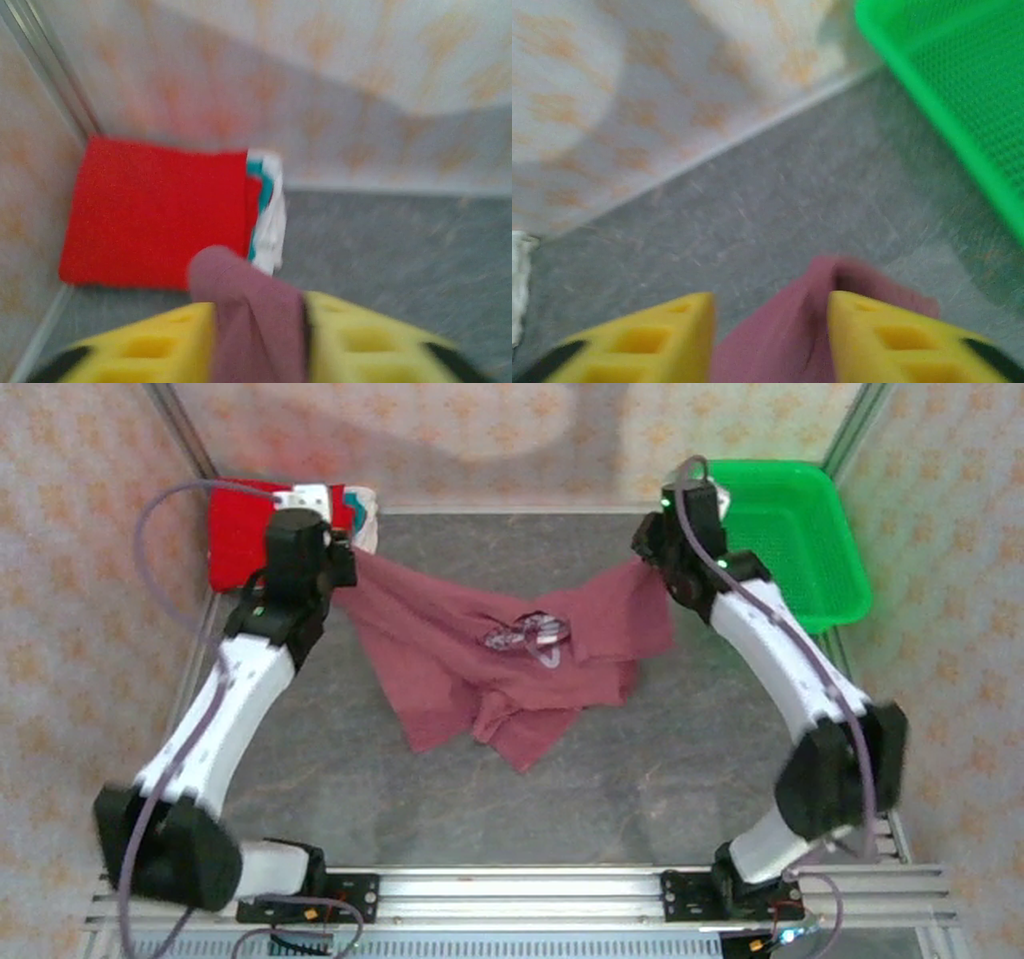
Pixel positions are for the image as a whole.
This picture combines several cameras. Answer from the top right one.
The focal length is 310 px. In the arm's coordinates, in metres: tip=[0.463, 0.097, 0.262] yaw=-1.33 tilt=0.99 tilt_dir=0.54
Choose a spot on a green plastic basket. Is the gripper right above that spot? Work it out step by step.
Green plastic basket: at (960, 87)
Where the gripper would land: (878, 332)
Error right in the image ≈ 0.129 m
Error up in the image ≈ 0.254 m
Image right, in the arm's axes = (cos(yaw), sin(yaw)) = (cos(-1.33), sin(-1.33)) = (0.238, -0.971)
Image up, in the arm's axes = (-sin(yaw), cos(yaw)) = (0.971, 0.238)
Move = error right × image right + error up × image up = 0.129 × (0.238, -0.971) + 0.254 × (0.971, 0.238) = (0.277, -0.065) m
Goal = tip + move = (0.463, 0.097) + (0.277, -0.065) = (0.740, 0.032) m
Distance to move = √(0.277² + (-0.065)²) = 0.285 m
Lined up (within 0.02 m)? 0.285 ≥ 0.02, so no
